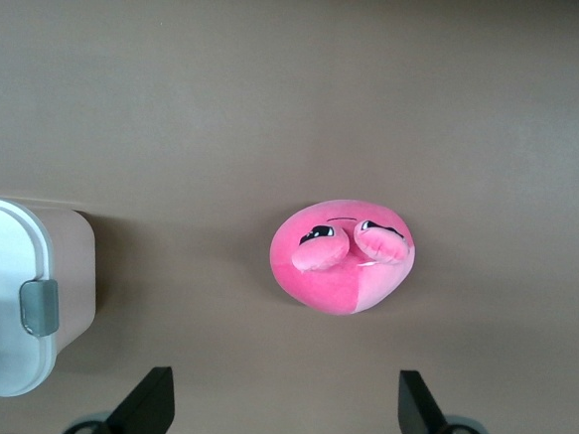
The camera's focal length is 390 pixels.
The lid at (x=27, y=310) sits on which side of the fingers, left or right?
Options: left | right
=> left
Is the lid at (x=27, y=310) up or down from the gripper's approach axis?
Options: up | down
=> down
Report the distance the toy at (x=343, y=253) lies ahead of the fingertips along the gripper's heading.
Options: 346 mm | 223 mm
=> 223 mm
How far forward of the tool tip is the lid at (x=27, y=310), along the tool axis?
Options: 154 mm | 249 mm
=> 249 mm
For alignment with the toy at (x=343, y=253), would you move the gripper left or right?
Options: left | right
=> right
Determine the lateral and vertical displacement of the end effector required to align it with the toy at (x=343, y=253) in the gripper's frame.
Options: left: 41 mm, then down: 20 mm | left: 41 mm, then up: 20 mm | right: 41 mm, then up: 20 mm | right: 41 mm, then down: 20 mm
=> right: 41 mm, then up: 20 mm
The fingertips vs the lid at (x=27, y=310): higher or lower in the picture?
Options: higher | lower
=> lower
